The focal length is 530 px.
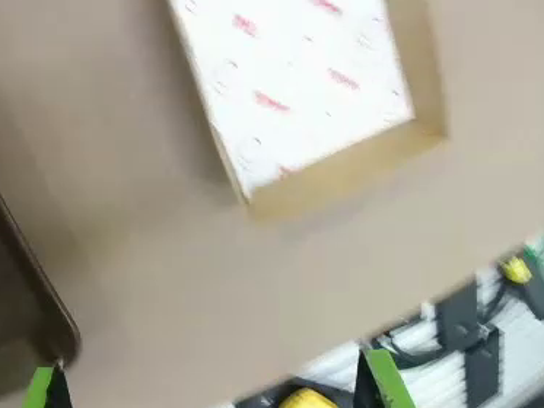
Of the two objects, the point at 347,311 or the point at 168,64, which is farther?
the point at 347,311

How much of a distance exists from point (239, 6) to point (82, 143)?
4.14 inches

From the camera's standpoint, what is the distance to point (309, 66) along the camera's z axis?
0.920 ft

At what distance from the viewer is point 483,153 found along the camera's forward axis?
13.84 inches

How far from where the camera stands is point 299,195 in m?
0.288

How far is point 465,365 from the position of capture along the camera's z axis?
70.0 cm

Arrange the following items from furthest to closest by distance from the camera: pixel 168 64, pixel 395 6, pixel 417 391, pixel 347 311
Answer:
pixel 417 391
pixel 347 311
pixel 395 6
pixel 168 64

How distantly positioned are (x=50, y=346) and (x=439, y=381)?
22.76 inches

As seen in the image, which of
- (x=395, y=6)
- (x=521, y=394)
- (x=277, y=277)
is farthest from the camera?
(x=521, y=394)

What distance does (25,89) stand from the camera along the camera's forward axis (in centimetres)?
22.9

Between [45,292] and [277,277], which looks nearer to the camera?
[45,292]

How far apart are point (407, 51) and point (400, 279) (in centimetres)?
16.0

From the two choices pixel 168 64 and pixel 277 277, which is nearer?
pixel 168 64

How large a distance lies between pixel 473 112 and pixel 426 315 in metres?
0.337

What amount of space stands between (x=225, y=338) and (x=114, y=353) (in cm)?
7.1

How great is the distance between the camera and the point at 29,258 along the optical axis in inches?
9.55

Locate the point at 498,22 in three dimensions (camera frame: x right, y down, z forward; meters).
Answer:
(0.153, -0.119, 0.316)

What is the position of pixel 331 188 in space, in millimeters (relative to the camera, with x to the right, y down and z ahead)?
(33, -8, 289)

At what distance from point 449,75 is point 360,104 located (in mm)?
68

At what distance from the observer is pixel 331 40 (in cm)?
27.9

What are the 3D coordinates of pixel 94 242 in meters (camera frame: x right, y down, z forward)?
(-0.095, 0.021, 0.273)

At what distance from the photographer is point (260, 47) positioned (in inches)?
10.45

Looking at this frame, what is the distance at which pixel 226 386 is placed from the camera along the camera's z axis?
34.8cm
